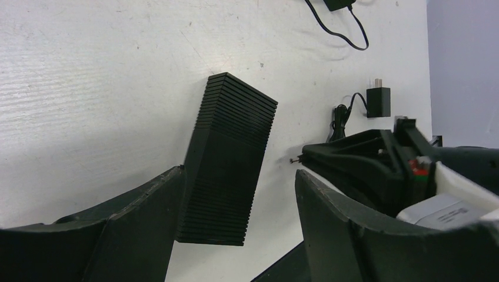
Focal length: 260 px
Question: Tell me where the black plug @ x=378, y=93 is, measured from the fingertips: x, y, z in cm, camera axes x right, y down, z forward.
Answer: [21.4, -9.8, 25.6]

